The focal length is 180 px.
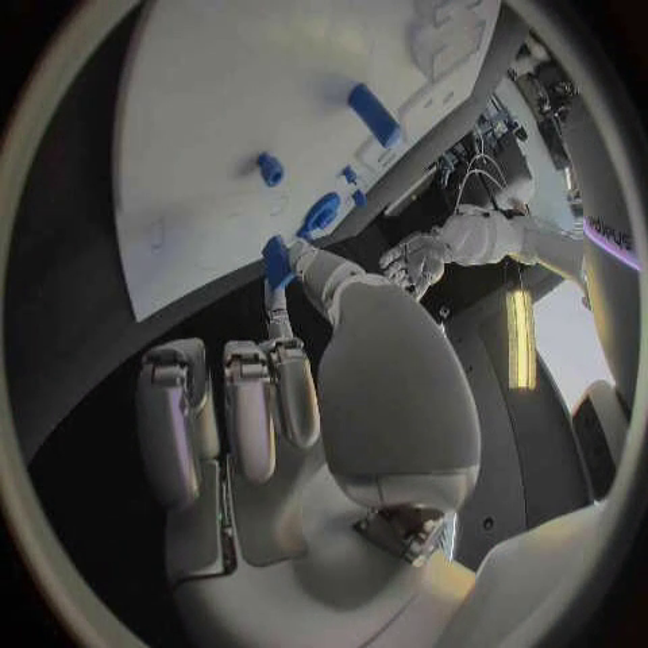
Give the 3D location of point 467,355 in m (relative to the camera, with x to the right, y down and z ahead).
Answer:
(1.905, 0.329, 1.864)

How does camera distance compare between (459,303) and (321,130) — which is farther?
(459,303)

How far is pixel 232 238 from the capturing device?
0.492 ft

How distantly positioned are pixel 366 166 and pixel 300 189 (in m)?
0.117

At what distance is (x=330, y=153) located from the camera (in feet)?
0.465

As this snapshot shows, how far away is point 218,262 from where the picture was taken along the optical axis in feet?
0.528

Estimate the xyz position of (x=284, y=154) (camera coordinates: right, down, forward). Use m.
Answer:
(-0.024, -0.093, 0.104)

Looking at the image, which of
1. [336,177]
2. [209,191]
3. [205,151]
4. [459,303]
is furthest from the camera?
[459,303]

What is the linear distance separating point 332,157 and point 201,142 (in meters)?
0.134

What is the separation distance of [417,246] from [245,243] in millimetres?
344

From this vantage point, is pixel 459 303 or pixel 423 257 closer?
pixel 423 257

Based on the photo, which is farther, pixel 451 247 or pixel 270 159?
pixel 451 247

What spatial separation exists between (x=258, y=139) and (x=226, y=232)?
7.5cm

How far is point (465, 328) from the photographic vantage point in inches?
84.38

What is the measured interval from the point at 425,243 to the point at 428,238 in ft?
0.037

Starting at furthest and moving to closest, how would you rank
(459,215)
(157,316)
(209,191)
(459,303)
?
(459,303), (459,215), (157,316), (209,191)

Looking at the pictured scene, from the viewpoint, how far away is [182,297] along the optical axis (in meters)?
0.157

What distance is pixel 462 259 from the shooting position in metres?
0.302

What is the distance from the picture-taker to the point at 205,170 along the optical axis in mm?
69

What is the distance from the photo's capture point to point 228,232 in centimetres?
13.9

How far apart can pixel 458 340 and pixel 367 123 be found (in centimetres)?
285.1

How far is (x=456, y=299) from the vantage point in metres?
2.357

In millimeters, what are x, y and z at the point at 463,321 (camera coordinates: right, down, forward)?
(2173, -19, 2233)
